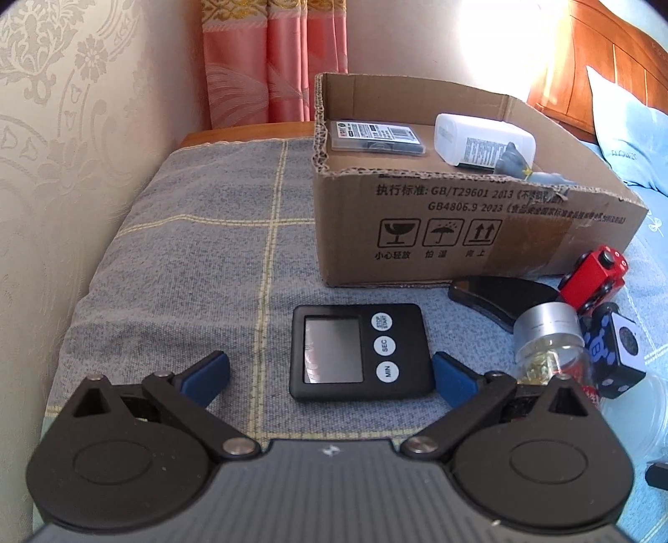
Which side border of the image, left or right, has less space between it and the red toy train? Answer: Right
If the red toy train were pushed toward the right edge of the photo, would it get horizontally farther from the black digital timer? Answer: Yes
